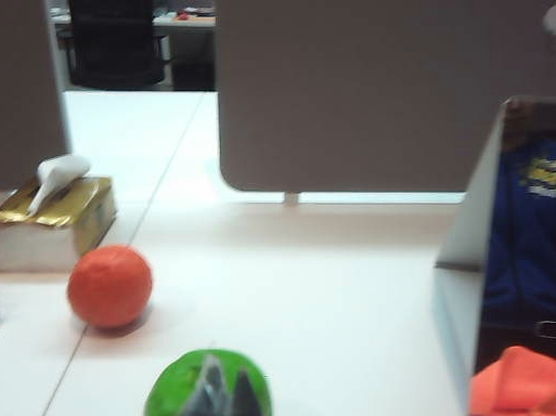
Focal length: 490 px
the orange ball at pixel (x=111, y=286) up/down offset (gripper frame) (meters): down 0.190
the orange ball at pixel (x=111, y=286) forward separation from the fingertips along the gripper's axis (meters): 0.257
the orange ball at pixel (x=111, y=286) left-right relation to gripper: left
